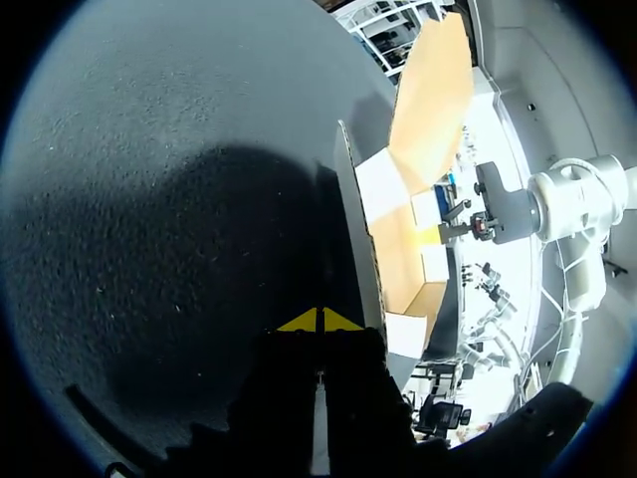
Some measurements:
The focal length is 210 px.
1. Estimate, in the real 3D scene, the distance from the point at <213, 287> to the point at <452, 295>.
51.6 inches
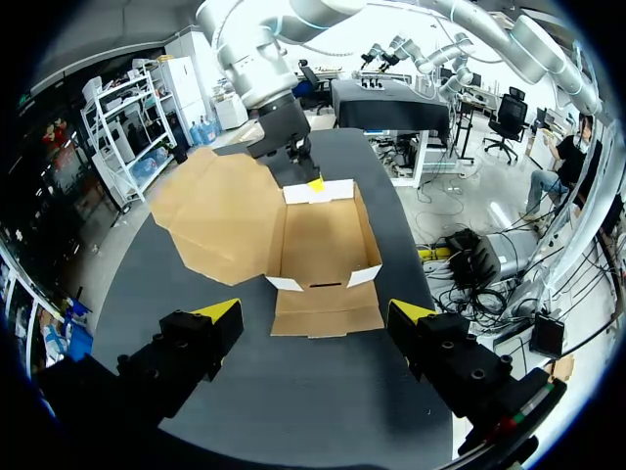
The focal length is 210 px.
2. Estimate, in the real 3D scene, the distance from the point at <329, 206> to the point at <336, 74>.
172.6 inches
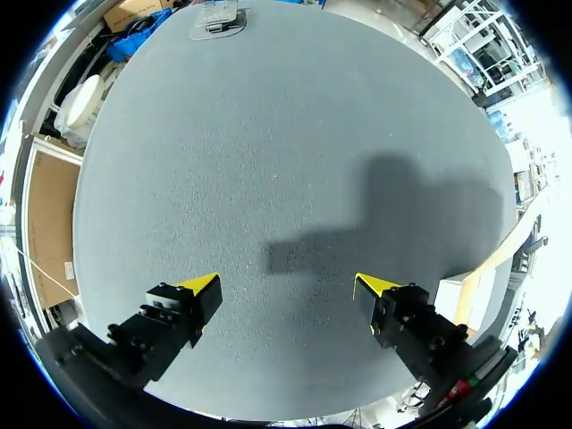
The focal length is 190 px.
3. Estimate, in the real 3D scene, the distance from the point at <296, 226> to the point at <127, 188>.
6.8 inches
